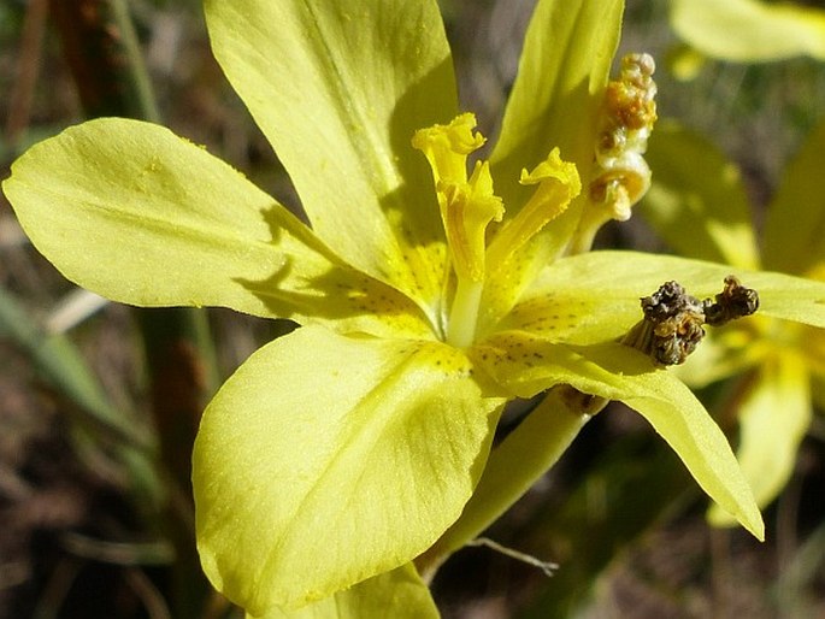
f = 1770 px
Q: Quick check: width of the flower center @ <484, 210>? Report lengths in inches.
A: About 0.3 inches
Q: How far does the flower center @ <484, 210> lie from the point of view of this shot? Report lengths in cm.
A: About 9.7 centimetres
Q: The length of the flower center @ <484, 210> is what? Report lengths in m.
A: About 0.013 metres
